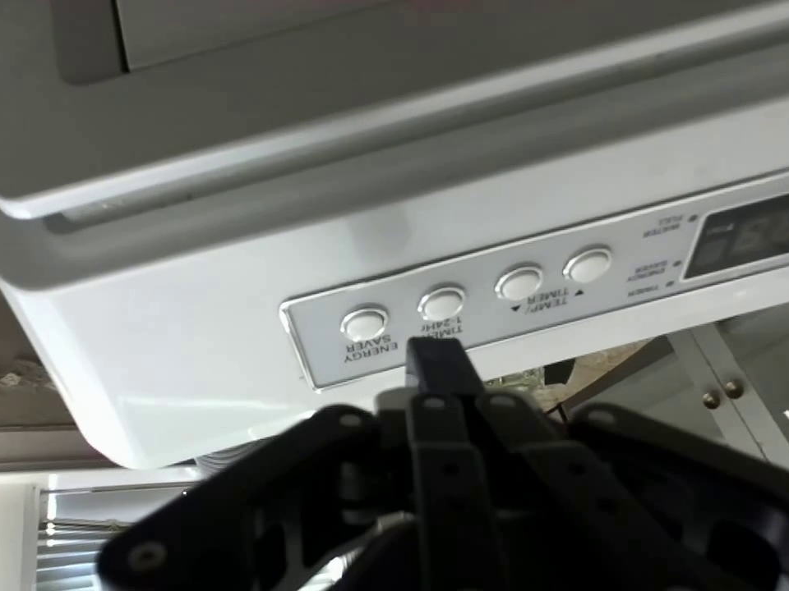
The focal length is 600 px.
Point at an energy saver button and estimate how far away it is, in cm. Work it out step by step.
Pixel: (366, 324)
Edge pixels: (343, 332), (386, 317)
Size in the image = sqrt((386 - 343)^2 + (332 - 317)^2) = 46 px
Physical size: about 1.4 cm
Depth = focal length * physical size / size in the image = 600 * 1.4 / 46 = 18.3 cm
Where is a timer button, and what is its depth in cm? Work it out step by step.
Pixel: (442, 305)
Edge pixels: (420, 312), (464, 297)
Size in the image = sqrt((464 - 420)^2 + (312 - 297)^2) = 46 px
Physical size: about 1.5 cm
Depth = focal length * physical size / size in the image = 600 * 1.5 / 46 = 19.6 cm
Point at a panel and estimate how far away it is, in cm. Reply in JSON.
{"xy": [322, 343], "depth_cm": 19.7}
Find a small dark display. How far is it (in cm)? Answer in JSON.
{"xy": [758, 231], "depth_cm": 19.5}
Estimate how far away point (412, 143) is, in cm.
16.7
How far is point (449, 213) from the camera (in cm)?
16.7
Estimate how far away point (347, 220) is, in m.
0.16
